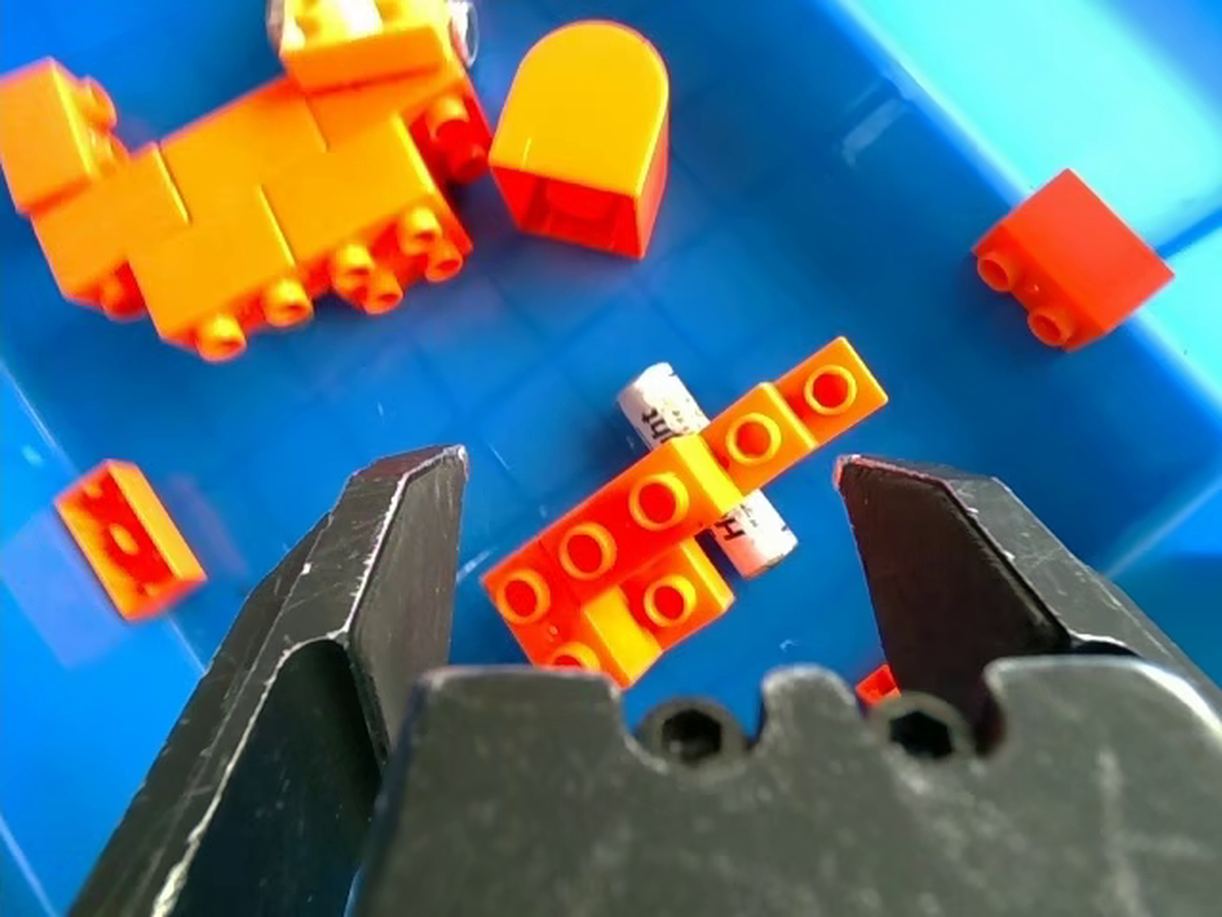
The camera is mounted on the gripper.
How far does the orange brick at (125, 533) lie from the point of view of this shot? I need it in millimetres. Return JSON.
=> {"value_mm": 149}
